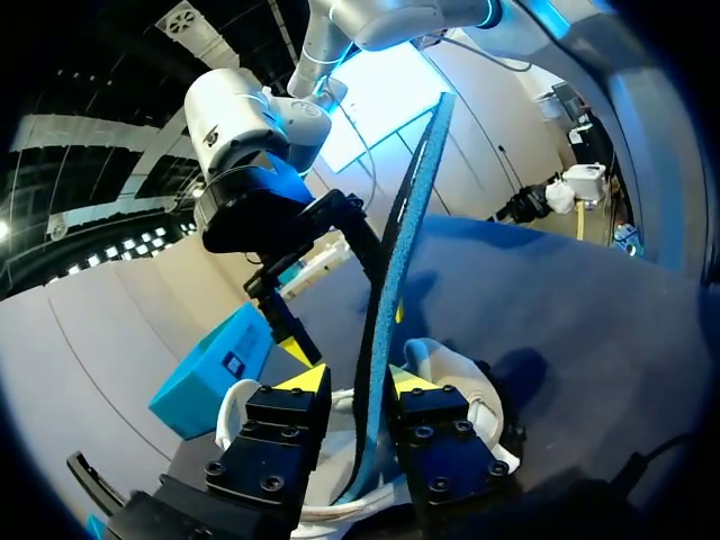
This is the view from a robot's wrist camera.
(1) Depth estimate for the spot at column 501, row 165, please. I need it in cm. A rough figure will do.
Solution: around 185 cm
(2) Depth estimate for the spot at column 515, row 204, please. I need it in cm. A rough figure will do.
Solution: around 180 cm
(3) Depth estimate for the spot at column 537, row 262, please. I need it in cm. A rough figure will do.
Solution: around 26 cm
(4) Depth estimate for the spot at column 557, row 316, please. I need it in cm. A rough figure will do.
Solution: around 18 cm
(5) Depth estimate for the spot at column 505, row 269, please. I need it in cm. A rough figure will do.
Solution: around 30 cm
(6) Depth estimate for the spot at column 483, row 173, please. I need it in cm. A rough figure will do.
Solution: around 191 cm
